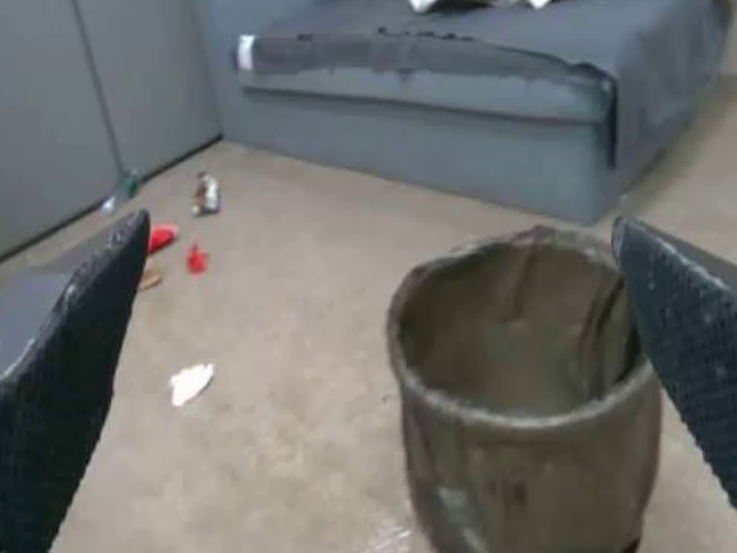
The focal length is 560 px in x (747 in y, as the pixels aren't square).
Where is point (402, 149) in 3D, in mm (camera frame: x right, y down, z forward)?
(87, -243, 1458)

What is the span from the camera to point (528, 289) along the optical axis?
664 millimetres

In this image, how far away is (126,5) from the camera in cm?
178.2

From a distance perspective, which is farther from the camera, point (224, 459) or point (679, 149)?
point (679, 149)

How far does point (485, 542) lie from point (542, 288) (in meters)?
0.24

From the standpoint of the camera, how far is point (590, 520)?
0.48 m

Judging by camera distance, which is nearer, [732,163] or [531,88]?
[531,88]

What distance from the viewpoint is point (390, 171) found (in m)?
1.53

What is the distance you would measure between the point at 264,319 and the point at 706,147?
1.03m

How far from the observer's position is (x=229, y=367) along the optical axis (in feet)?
3.48

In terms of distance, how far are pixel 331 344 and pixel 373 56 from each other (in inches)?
23.82

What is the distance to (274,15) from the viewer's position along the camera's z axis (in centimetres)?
193.9

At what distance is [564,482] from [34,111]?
1.76 metres

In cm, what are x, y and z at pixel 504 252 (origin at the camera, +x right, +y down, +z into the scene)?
(15.2, -2.0, 65.3)

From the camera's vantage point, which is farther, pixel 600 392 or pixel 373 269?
pixel 373 269

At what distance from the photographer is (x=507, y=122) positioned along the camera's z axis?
1.21 meters

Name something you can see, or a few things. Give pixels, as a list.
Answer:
- trash can [523, 411]

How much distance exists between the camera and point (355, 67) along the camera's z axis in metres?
1.44
